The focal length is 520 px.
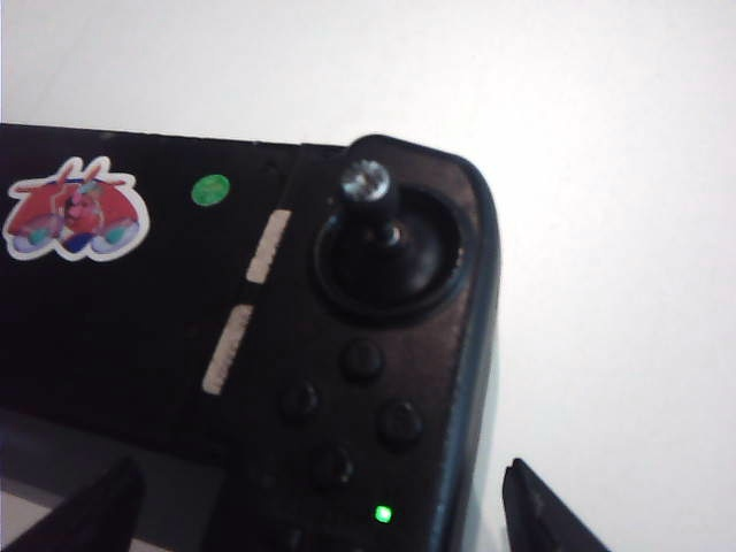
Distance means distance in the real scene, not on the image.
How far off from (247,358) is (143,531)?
0.036m

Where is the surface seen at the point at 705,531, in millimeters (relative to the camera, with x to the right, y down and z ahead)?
(66, 51, 104)

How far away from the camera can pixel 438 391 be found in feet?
0.252

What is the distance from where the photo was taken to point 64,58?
21.1 centimetres

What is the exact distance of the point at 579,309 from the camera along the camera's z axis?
127mm

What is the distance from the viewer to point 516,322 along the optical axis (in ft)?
0.423

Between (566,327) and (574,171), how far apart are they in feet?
0.141

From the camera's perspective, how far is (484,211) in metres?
0.089

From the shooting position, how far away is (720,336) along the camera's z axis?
116 mm

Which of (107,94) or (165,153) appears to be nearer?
(165,153)

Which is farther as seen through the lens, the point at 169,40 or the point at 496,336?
the point at 169,40

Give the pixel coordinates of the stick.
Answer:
(368, 185)

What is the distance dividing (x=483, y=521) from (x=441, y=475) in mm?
50

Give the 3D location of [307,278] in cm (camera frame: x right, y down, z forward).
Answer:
(-1.1, 0.1, 8.9)

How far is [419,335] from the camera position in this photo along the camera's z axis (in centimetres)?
8.1

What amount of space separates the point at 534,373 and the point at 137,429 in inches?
3.35

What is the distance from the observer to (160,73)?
0.195 m

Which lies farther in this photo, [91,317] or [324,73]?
[324,73]
